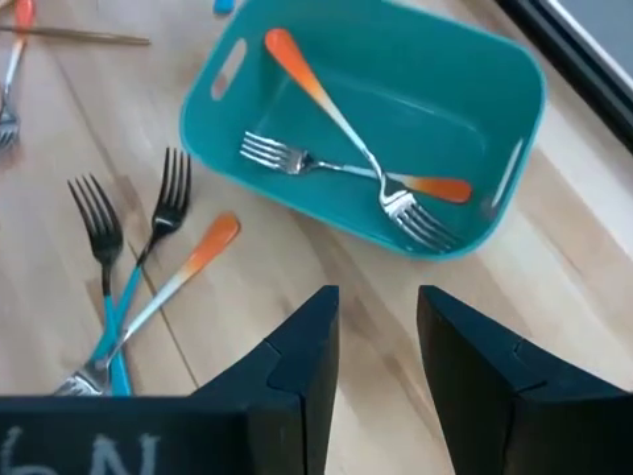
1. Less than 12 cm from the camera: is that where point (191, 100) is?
Nope
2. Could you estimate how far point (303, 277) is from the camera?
Around 32 cm
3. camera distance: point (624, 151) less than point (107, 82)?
Yep
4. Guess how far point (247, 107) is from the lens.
Around 33 cm
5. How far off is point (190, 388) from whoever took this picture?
Around 31 cm
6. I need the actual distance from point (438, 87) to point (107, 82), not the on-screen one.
Around 28 cm
